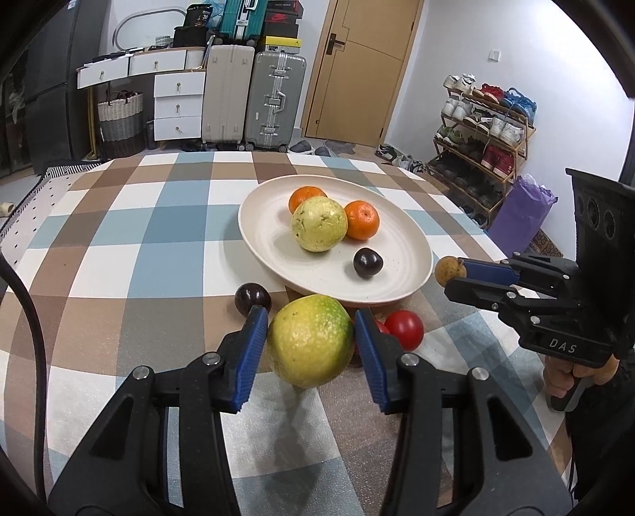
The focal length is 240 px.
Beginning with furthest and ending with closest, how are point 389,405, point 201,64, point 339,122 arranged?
1. point 339,122
2. point 201,64
3. point 389,405

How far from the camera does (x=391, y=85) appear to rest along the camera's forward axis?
2072 millimetres

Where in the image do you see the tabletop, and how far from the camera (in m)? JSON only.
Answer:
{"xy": [119, 278], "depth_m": 0.178}

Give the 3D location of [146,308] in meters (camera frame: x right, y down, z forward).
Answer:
(-0.139, 0.050, 0.167)

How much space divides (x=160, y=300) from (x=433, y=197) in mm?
531

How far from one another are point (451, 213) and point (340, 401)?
43.6 centimetres

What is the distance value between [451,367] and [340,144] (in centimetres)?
251.8

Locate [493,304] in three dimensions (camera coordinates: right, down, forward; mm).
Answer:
(130, 40, 136)

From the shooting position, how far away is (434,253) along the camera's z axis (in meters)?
0.311

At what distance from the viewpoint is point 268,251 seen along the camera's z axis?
244 mm

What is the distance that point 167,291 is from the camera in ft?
0.611

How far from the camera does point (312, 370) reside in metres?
0.100

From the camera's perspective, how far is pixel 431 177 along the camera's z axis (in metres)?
1.713

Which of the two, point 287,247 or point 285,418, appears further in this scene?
point 287,247

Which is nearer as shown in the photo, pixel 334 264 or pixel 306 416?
pixel 306 416

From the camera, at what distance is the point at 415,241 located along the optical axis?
27.4 centimetres

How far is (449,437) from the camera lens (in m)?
0.124

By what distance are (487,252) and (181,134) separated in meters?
1.939
